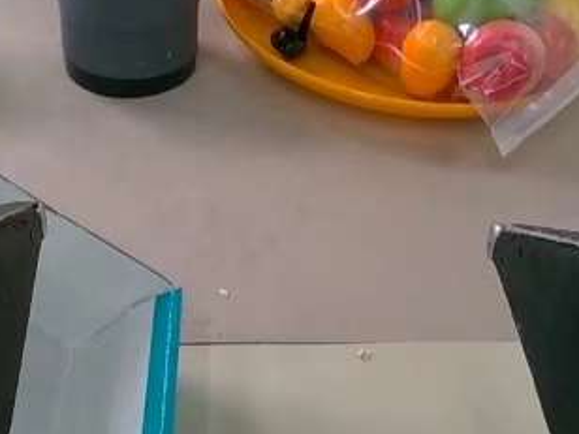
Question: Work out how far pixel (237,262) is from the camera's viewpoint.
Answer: 28.8 centimetres from the camera.

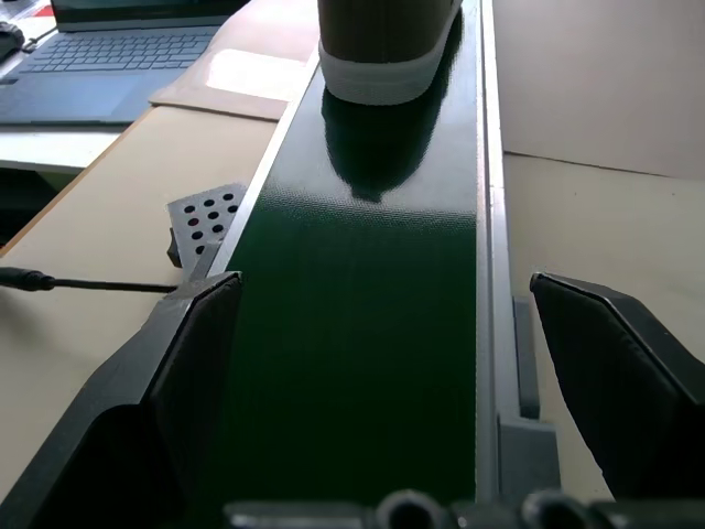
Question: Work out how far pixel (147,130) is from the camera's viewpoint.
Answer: 29.6 centimetres from the camera.

